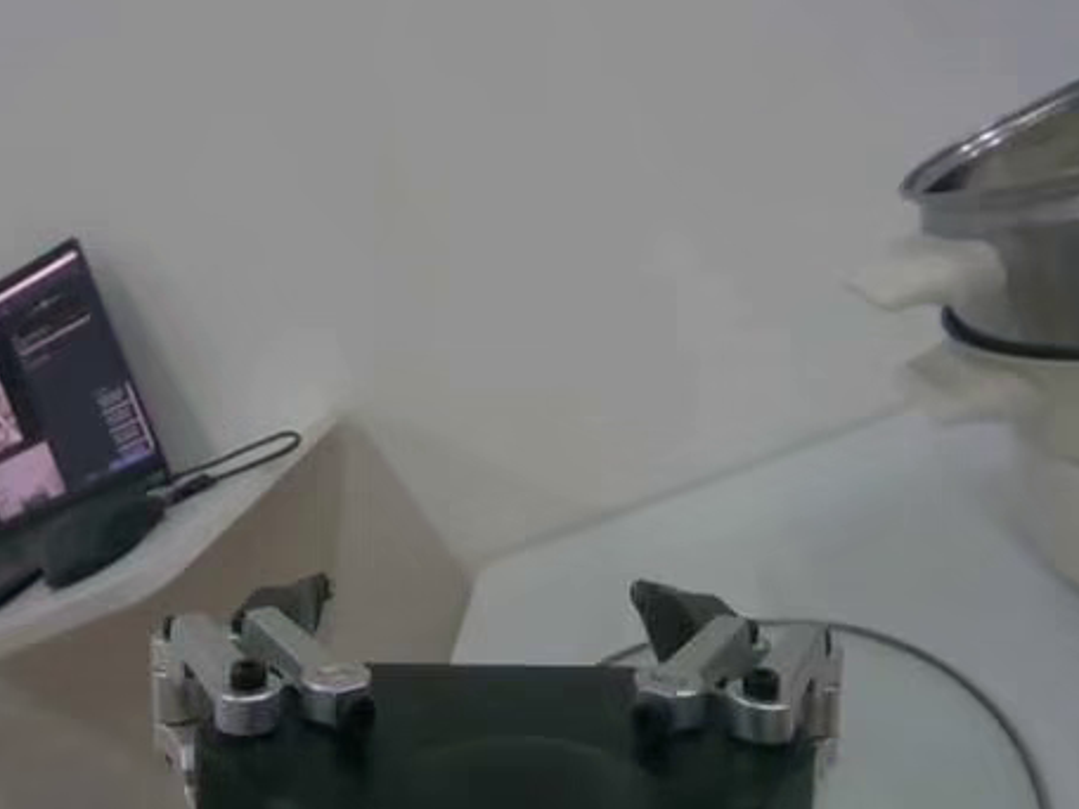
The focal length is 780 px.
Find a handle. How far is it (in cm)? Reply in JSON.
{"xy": [940, 270], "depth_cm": 33.5}
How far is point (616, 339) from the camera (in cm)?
69.6
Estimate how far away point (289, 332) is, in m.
0.759
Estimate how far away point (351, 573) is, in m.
0.814
